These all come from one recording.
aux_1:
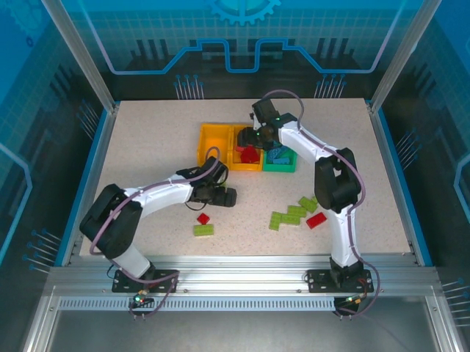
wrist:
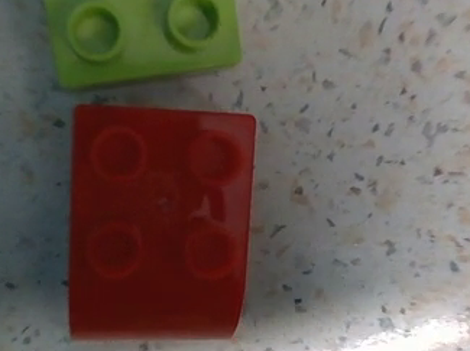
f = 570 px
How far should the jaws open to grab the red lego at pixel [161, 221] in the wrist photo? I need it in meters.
0.031 meters
